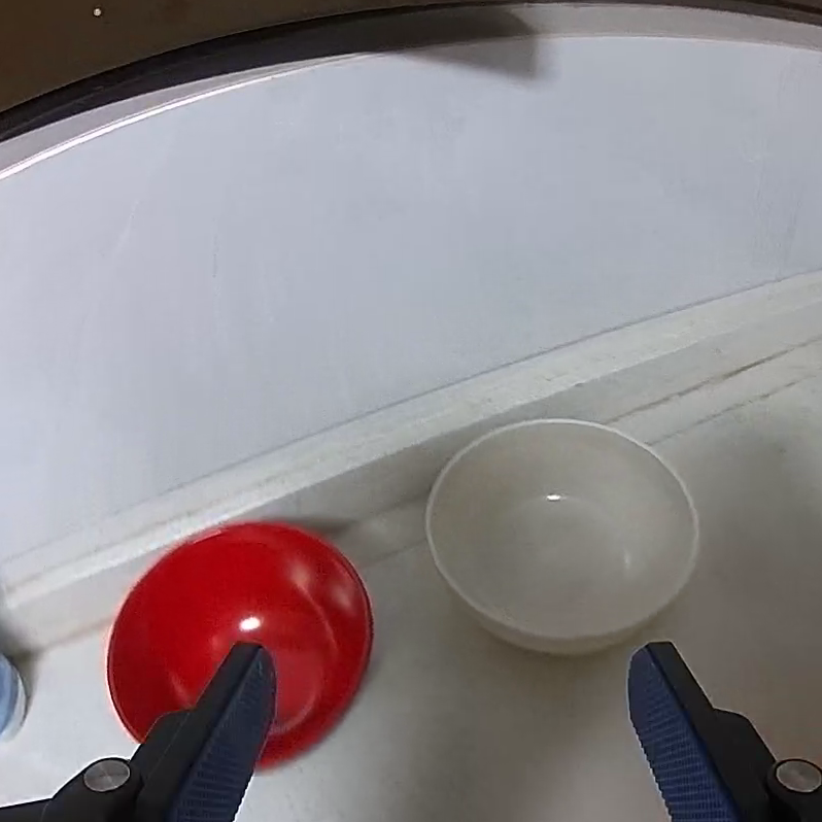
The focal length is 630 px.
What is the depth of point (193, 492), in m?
0.308
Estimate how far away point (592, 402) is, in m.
0.381
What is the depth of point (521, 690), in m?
0.289
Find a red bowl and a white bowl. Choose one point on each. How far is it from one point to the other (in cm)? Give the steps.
Red bowl: pixel (273, 585), depth ≈ 28.8 cm
White bowl: pixel (559, 528), depth ≈ 34.5 cm
Difference across the image ≈ 14.5 cm
Depth difference = 34.5 - 28.8 = 5.7 cm
Distance = √(difference across the image² + depth difference²) = √(14.5² + 5.7²) = 15.6 cm
